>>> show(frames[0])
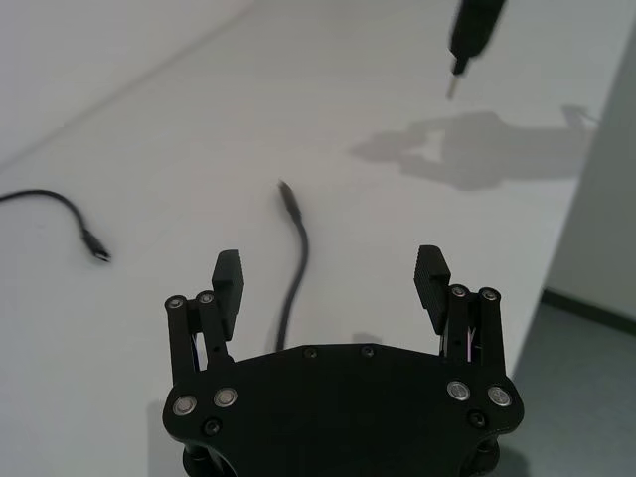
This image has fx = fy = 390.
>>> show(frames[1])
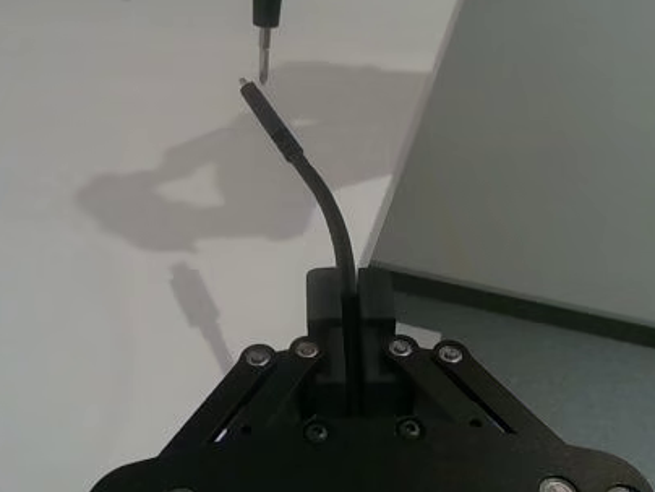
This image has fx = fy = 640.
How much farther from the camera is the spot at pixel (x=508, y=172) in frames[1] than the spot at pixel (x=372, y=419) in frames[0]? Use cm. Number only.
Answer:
95.6
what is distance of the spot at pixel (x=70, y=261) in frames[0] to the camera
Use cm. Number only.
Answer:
30.8
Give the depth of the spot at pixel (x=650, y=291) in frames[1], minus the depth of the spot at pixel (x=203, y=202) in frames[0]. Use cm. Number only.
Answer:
80.9
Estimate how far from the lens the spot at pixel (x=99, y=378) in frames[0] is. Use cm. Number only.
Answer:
23.4
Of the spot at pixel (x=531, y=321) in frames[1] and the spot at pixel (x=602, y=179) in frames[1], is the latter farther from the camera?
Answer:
No.
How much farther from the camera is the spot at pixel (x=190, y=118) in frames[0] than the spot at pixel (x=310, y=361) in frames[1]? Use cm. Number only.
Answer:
28.0
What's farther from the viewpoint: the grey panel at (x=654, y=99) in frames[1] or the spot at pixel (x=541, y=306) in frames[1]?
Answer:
spot at pixel (x=541, y=306) in frames[1]
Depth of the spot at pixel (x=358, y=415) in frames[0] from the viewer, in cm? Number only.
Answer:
9.5
